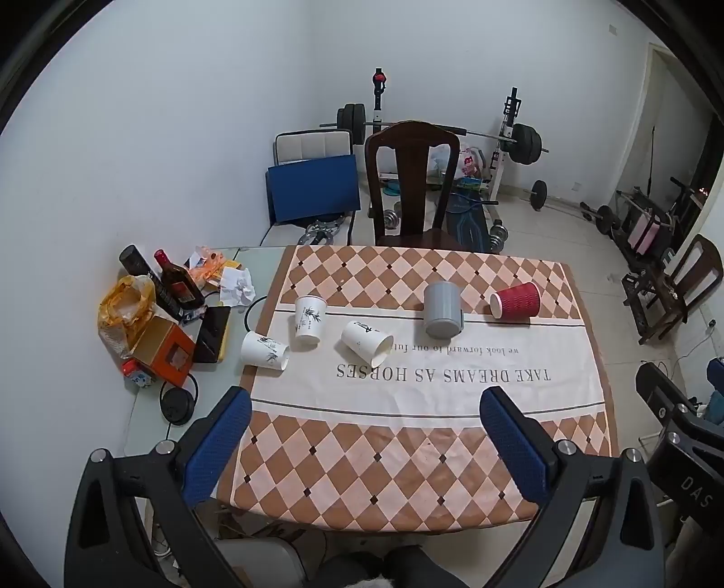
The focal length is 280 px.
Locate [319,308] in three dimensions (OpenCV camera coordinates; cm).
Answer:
(-9.7, 0.5, 60.4)

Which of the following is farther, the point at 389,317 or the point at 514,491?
the point at 389,317

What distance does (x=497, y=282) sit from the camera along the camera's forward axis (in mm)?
703

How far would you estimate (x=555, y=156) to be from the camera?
1.870m

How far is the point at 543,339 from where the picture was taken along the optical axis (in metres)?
0.591

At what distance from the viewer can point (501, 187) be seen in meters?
2.290

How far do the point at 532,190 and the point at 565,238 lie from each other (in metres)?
0.590

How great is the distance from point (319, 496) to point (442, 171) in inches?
85.30

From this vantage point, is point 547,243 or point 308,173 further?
point 547,243

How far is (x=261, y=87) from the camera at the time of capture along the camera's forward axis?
913 millimetres

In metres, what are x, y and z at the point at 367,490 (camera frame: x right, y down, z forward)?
(0.008, 0.332, 0.422)

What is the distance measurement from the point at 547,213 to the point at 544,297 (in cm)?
220.6

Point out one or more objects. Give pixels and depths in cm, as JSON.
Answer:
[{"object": "grey mug", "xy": [441, 310], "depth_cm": 56.5}, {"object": "dark bottle", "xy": [178, 280], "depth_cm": 59.6}, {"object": "orange box", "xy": [164, 351], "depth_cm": 48.3}, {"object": "red ribbed paper cup", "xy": [517, 300], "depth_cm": 58.4}, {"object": "wooden chair", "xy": [411, 181], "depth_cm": 113.1}, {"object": "phone", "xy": [211, 334], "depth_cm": 61.0}]

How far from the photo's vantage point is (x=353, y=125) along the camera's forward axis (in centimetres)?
163.1

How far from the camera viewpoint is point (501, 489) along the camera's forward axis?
1.306 feet

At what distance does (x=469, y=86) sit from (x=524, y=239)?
1334 mm

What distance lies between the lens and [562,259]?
180.4cm

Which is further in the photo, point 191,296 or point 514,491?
point 191,296
